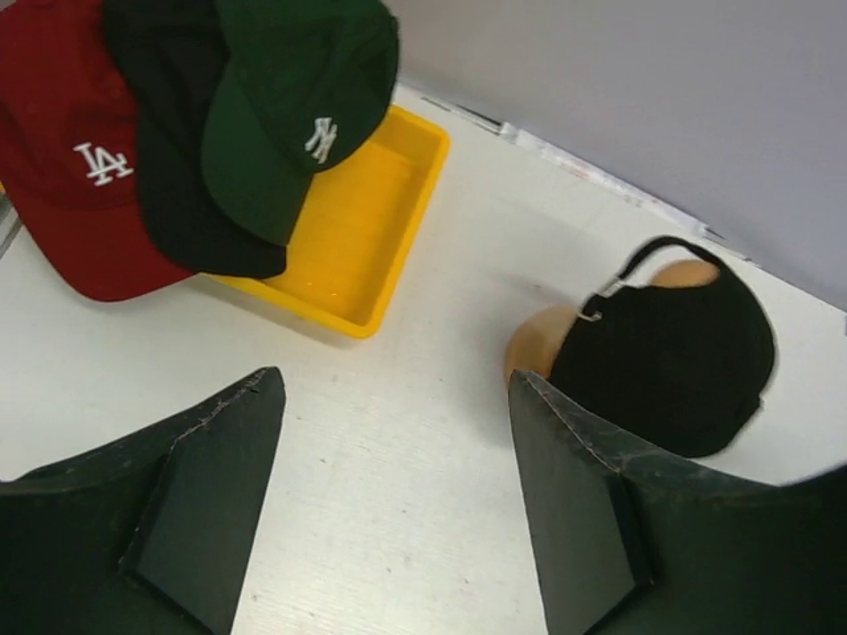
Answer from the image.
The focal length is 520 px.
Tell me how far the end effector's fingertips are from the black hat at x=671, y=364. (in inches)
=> 11.8 in.
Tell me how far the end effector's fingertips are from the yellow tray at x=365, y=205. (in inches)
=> 17.7 in.
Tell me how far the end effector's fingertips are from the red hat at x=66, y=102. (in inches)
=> 14.8 in.
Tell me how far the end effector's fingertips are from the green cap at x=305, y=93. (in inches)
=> 13.6 in.
